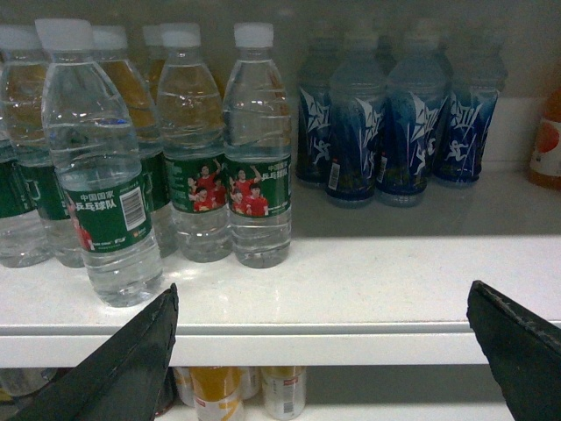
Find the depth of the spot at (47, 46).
approximately 8.8 in

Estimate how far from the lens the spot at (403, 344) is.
approximately 11.6 in

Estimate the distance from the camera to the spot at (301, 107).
approximately 19.4 in

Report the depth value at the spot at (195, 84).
approximately 11.7 in

